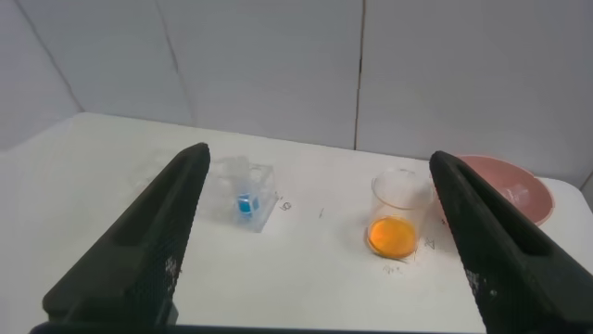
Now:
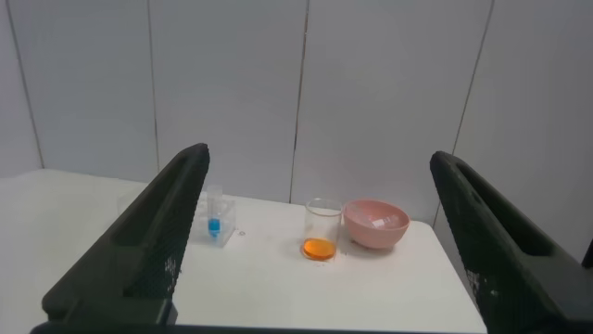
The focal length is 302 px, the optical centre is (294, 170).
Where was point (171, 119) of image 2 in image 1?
[190, 45]
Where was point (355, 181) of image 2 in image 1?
[454, 122]
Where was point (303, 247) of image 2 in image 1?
[369, 236]
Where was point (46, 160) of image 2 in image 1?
[83, 104]
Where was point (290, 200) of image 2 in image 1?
[355, 147]
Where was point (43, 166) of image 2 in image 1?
[81, 109]
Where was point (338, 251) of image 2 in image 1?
[422, 243]
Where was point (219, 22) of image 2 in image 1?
out of view
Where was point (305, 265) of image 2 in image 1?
[370, 267]
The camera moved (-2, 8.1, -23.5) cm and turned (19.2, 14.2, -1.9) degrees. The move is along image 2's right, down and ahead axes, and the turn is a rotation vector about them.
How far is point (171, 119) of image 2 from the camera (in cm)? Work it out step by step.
Same point in image 1: (190, 45)
Lens distortion: small
With the camera's turn undone = (190, 45) rotated by (-19.2, -14.2, 1.9) degrees = (112, 141)
Parallax in x = 112 − 171 = -59 px
Pixels from centre = 112 − 294 = -182 px
Depth = (focal length × move right − pixels from centre × move ahead) ÷ parallax = (302 × (-2) − (-182) × (-23.5)) ÷ (-59) = (-604 − 4277) ÷ (-59) = -4881 ÷ (-59) = 82.7 cm
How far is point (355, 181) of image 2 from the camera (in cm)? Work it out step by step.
Same point in image 1: (454, 122)
Lens distortion: small
With the camera's turn undone = (454, 122) rotated by (-19.2, -14.2, 1.9) degrees = (368, 228)
Parallax in y = 228 − 181 = 47 px
Pixels from centre = 228 − 170 = 58 px
Depth = (focal length × move down − pixels from centre × move ahead) ÷ parallax = (302 × 8.1 − 58 × (-23.5)) ÷ 47 = (2446.2 − (-1363)) ÷ 47 = 3809.2 ÷ 47 = 81.0 cm
